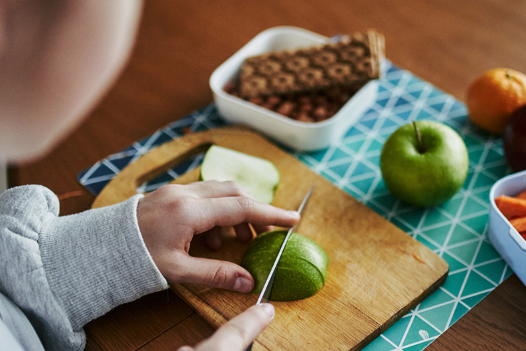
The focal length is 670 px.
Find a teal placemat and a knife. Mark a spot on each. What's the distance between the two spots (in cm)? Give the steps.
Teal placemat: pixel (367, 185), depth ≈ 61.0 cm
Knife: pixel (274, 266), depth ≈ 48.3 cm
Gap across the image ≈ 10.2 cm
Depth gap = 61.0 - 48.3 = 12.7 cm
Straight-line distance = √(gap across the image² + depth gap²) = √(10.2² + 12.7²) = 16.3 cm
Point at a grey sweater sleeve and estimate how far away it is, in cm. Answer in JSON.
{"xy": [61, 265], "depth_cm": 45.3}
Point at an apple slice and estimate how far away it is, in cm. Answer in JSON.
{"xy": [290, 267], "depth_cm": 48.9}
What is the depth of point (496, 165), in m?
0.623
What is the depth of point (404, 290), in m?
0.505
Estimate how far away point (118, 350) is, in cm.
46.6
